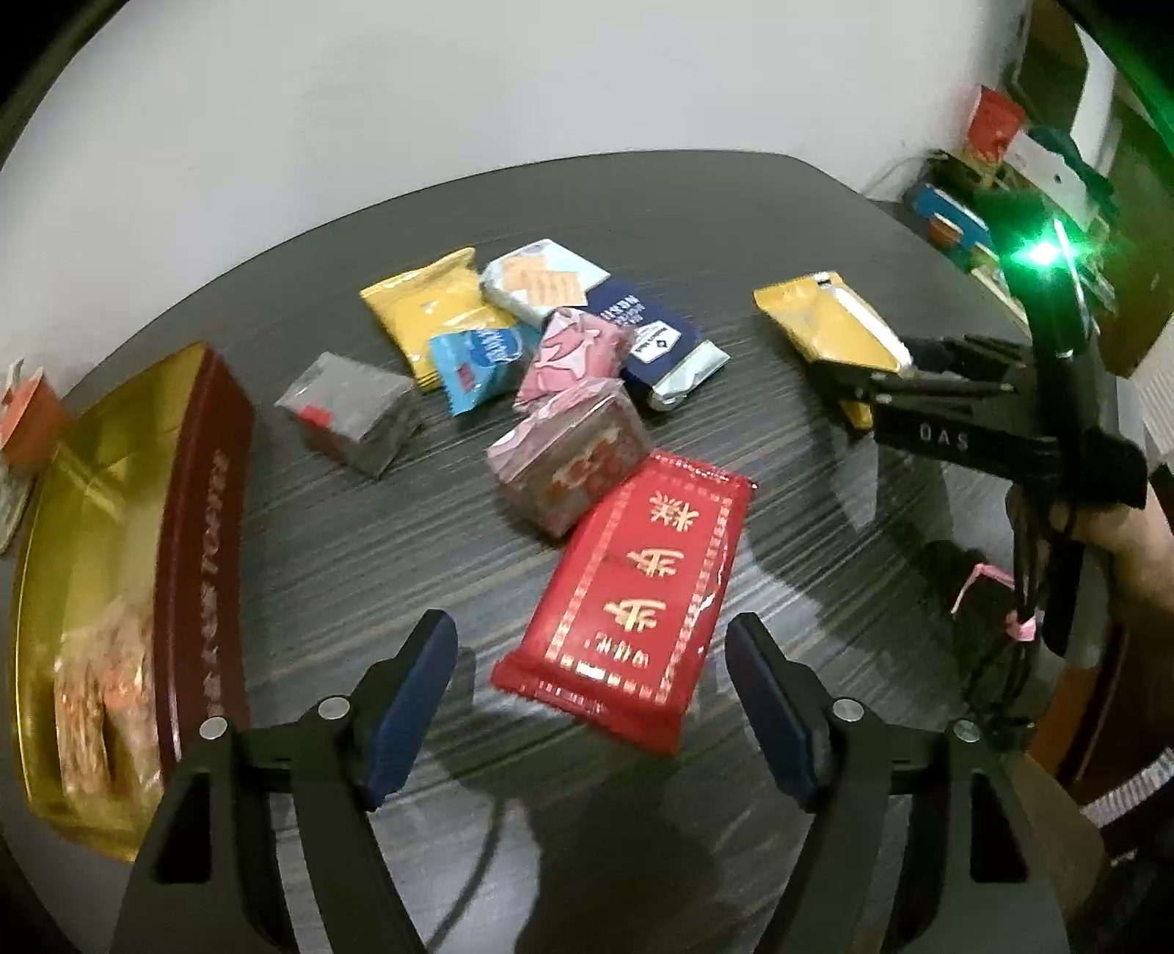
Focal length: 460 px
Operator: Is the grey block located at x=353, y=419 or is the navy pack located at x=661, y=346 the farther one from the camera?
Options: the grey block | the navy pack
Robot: the navy pack
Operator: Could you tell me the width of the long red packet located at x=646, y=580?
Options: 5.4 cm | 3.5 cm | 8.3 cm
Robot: 5.4 cm
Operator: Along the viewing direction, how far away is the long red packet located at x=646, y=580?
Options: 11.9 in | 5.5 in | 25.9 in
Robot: 5.5 in
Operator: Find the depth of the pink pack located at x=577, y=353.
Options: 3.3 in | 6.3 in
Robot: 6.3 in
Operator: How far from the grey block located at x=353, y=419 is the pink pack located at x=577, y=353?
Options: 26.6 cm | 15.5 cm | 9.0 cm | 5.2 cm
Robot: 9.0 cm
